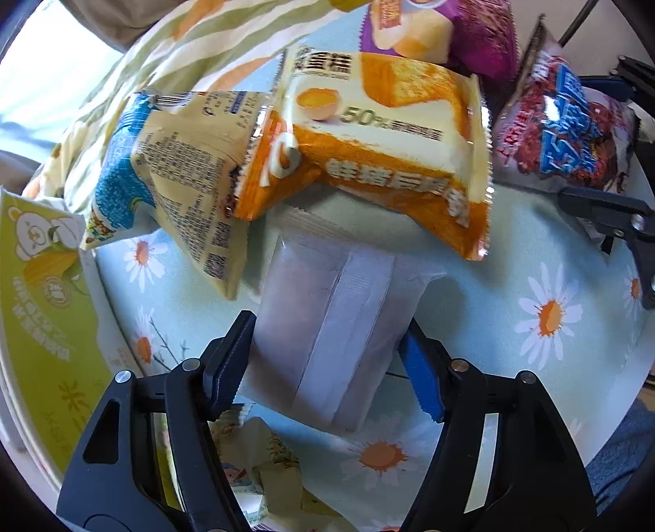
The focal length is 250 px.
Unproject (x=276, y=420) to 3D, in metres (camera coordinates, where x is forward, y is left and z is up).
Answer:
(0.123, 0.029, -0.101)

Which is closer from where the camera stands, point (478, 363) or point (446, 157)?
point (446, 157)

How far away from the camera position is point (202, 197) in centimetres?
9.0

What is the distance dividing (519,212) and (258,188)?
140 mm

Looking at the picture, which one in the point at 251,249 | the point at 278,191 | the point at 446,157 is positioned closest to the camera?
the point at 446,157

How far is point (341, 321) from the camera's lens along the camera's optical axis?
0.092m

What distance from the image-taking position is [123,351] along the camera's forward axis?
134mm

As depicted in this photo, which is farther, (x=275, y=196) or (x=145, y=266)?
(x=145, y=266)

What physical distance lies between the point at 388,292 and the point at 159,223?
118 mm

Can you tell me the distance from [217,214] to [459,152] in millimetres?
98

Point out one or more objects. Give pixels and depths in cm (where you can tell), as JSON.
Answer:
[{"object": "blue-and-cream packet", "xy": [176, 188], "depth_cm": 8.3}, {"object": "pale translucent packet", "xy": [327, 327], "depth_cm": 9.2}, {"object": "orange egg-cake packet", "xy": [376, 151], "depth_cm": 7.8}, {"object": "daisy-print cloth", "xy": [548, 315]}]

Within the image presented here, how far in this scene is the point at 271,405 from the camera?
3.78 inches

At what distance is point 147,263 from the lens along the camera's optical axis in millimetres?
149

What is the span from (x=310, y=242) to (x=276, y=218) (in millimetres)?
44

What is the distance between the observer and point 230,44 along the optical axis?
1.310 feet

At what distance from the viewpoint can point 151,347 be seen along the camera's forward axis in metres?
0.141

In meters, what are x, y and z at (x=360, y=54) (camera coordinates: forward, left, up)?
(0.080, -0.014, 0.081)

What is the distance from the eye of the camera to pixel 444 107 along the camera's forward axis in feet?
0.260
